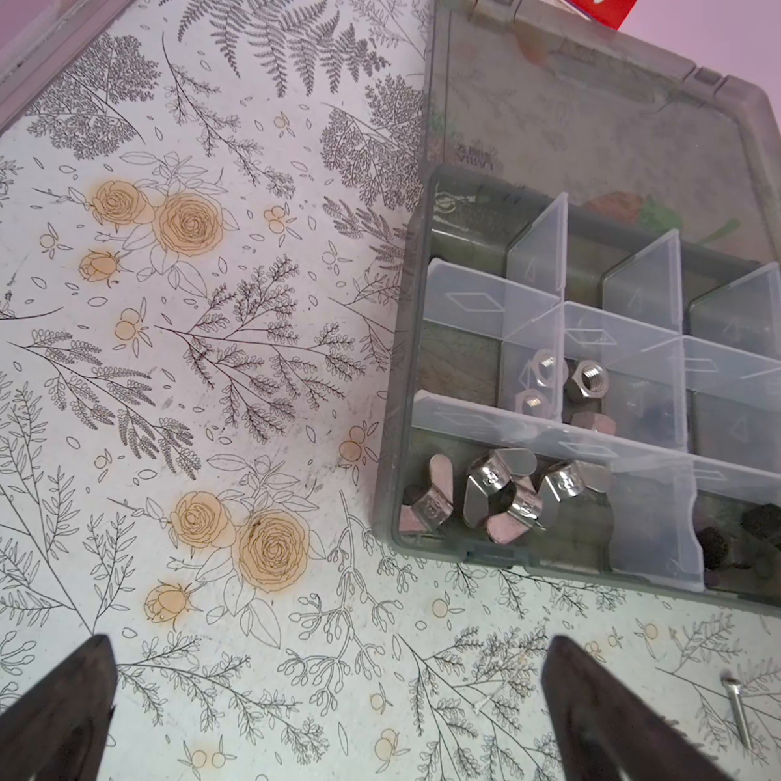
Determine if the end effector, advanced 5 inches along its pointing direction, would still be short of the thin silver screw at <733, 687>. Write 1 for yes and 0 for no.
0
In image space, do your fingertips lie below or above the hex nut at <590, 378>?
below
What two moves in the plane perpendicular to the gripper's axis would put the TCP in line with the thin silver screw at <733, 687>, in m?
right: 0.234 meters / down: 0.166 meters
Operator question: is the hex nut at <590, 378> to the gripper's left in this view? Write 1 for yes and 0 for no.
0
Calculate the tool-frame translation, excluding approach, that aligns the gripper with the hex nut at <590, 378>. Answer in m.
right: 0.160 meters / down: 0.022 meters
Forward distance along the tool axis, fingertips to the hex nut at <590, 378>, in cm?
19.0 centimeters
